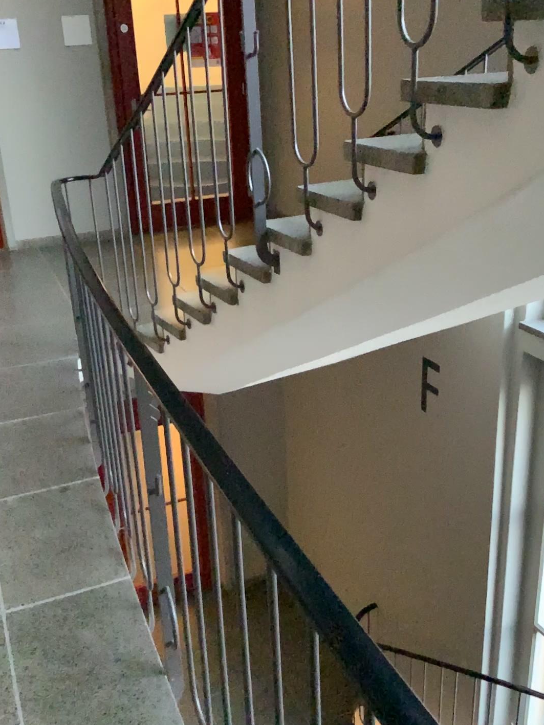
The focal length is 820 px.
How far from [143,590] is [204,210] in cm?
149

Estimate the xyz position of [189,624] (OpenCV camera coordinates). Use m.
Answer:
(-0.20, 0.62, 1.93)

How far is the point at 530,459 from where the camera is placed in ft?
15.9

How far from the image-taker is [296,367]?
3.54 meters

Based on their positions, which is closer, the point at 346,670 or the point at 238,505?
the point at 346,670

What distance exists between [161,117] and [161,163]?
178 millimetres

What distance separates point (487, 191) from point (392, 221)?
0.41 m

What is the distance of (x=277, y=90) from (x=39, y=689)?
1.78 meters

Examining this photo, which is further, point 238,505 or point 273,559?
point 238,505

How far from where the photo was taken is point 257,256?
2909 millimetres

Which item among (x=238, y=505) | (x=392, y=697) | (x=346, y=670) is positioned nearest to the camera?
(x=392, y=697)

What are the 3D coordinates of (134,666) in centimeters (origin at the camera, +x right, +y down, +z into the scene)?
(-36, 80, 215)

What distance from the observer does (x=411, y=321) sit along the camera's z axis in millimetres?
2809

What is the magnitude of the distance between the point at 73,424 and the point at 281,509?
1761 mm

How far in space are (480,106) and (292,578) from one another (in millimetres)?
1120

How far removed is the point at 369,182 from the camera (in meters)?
2.22

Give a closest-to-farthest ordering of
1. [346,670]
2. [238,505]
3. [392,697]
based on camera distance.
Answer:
1. [392,697]
2. [346,670]
3. [238,505]

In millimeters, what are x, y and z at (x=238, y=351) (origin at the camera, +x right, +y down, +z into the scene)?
(-140, -44, 3442)

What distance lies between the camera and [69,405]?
3699mm

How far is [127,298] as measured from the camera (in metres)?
4.09

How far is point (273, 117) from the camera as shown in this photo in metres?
2.48

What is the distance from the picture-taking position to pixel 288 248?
2.73 metres
